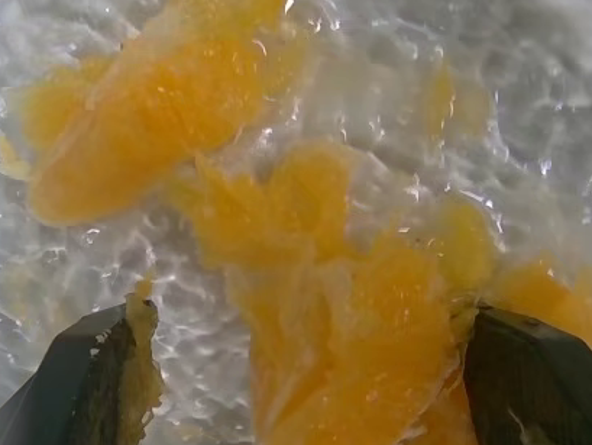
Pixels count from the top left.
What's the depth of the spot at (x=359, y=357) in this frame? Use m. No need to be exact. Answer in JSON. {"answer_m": 0.09}
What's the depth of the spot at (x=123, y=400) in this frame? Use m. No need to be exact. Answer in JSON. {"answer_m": 0.09}
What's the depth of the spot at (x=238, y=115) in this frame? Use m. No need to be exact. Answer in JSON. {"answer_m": 0.10}
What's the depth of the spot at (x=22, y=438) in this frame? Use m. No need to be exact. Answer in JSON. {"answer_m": 0.06}
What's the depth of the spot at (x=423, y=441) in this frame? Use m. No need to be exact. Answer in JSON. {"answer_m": 0.10}
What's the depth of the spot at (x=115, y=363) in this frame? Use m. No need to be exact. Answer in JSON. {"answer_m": 0.09}
